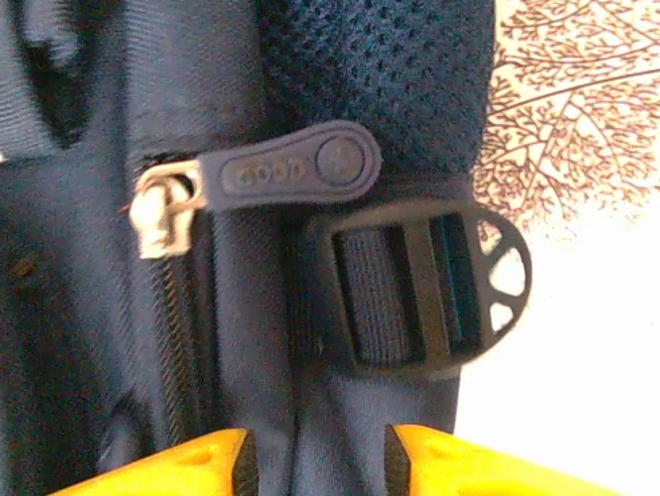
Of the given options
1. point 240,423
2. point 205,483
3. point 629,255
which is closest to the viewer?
point 205,483

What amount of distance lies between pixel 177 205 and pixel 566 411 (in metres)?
0.122

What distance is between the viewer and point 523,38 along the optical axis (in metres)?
0.142

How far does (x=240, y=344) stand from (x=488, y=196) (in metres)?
0.086

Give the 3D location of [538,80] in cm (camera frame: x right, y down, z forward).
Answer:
(5.6, -4.5, 14.2)

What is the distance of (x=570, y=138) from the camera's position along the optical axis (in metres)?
0.141

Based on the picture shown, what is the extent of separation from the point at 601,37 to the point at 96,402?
0.150 meters

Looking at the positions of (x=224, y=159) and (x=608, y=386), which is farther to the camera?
(x=608, y=386)

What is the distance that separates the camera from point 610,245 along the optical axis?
141 mm

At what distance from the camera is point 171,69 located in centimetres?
9.3

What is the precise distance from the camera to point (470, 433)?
6.22 inches

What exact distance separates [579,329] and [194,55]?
0.120 m

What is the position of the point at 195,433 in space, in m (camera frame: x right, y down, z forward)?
(-0.025, 0.035, 0.097)

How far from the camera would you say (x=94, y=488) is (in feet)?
0.221

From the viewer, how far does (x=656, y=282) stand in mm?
138

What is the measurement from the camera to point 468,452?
0.256ft

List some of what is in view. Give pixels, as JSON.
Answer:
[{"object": "strap buckle", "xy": [418, 286]}]

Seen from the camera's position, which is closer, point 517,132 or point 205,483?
point 205,483
